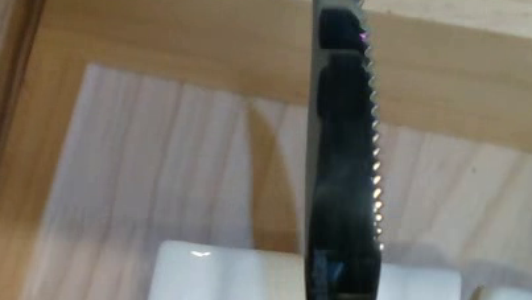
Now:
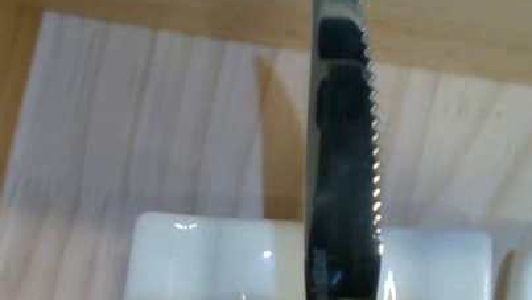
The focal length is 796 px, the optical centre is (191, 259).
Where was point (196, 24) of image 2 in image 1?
[216, 81]
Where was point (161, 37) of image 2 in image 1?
[186, 92]
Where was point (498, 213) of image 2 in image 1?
[470, 254]
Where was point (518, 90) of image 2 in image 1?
[491, 149]
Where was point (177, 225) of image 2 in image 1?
[194, 252]
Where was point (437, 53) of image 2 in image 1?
[421, 116]
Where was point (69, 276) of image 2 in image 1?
[98, 292]
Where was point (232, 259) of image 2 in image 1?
[240, 285]
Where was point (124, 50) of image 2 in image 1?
[154, 99]
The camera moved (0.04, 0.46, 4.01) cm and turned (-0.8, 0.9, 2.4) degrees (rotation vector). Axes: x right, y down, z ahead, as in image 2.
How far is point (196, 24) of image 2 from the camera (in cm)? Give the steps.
In image 1: (216, 81)
Lens distortion: small
Corrected for the turn = (216, 81) rotated by (0.8, -0.9, -2.4) degrees = (196, 69)
Parallax in y = 69 - 24 = 45 px
Pixels from centre = 69 - 259 = -190 px
Depth = (focal length × move down - pixels from centre × move ahead) / parallax = (796 × 0.46 - (-190) × 4.01) / 45 = (366.16 - (-761.9)) / 45 = 1128.06 / 45 = 25.1 cm
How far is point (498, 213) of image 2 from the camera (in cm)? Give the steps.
In image 1: (470, 254)
Lens distortion: small
Corrected for the turn = (470, 254) rotated by (0.8, -0.9, -2.4) degrees = (455, 232)
Parallax in x = 455 - 498 = -43 px
Pixels from centre = 455 - 191 = 264 px
Depth = (focal length × move right - pixels from centre × move ahead) / parallax = (796 × 0.04 - 264 × 4.01) / (-43) = (31.84 - 1058.64) / (-43) = -1026.8 / (-43) = 23.9 cm
